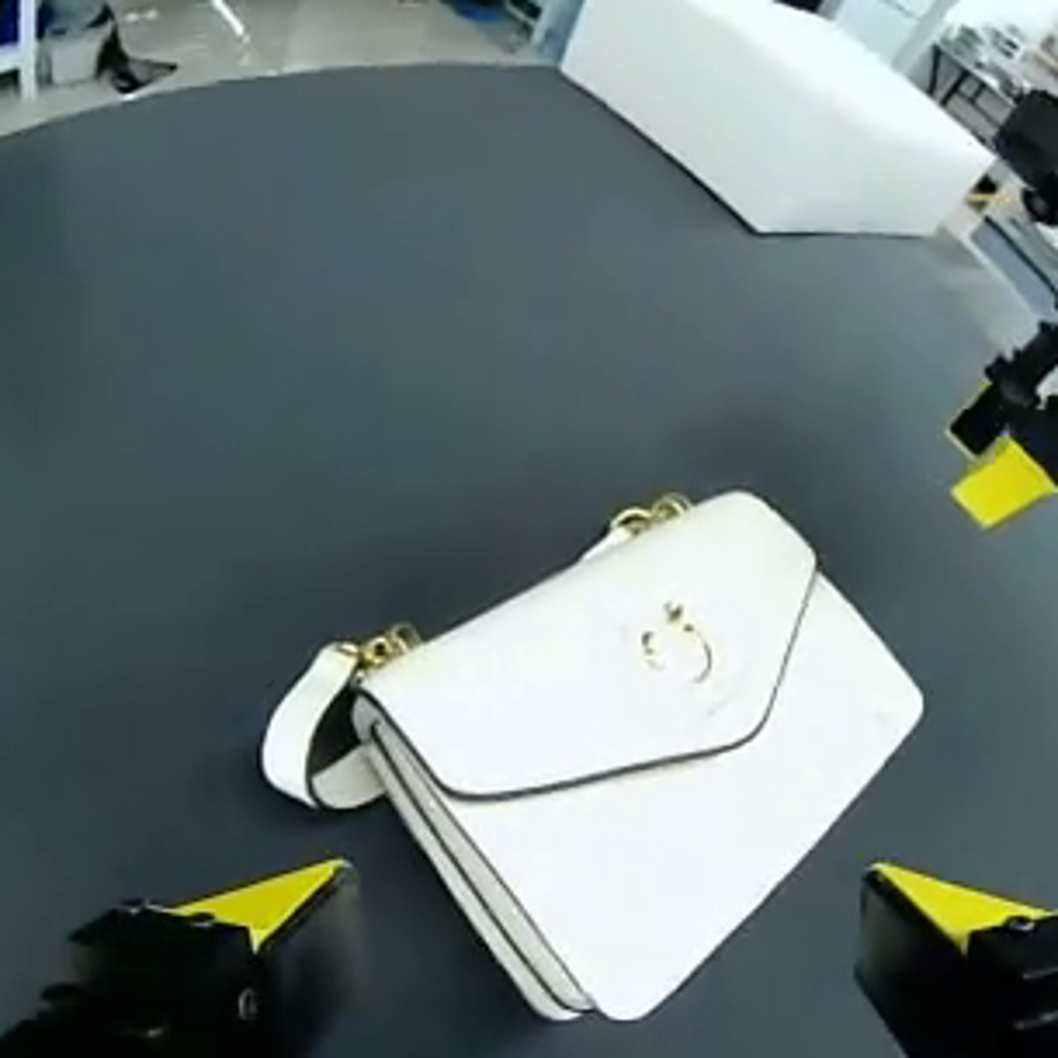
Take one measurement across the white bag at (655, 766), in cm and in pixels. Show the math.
Actual size ~ 13.9 cm
Opposite edges: (486, 614), (780, 878)
Size in the image = sqrt((780 - 486)**2 + (878 - 614)**2) = 395 px
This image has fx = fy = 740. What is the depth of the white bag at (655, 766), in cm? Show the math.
Depth = focal length * actual size / size in the image = 740 * 13.9 / 395 = 26.0 cm
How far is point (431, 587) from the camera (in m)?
0.306
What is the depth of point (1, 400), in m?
0.256
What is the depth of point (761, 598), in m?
0.298
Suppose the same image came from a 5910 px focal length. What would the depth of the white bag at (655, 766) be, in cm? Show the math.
Depth = focal length * actual size / size in the image = 5910 * 13.9 / 395 = 208.0 cm
